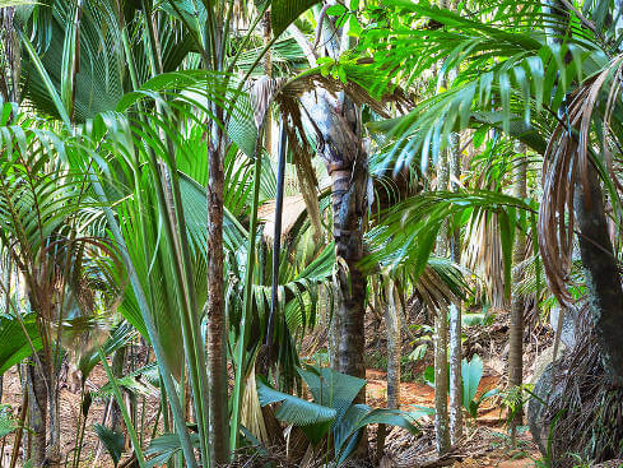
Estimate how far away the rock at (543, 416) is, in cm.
367.4
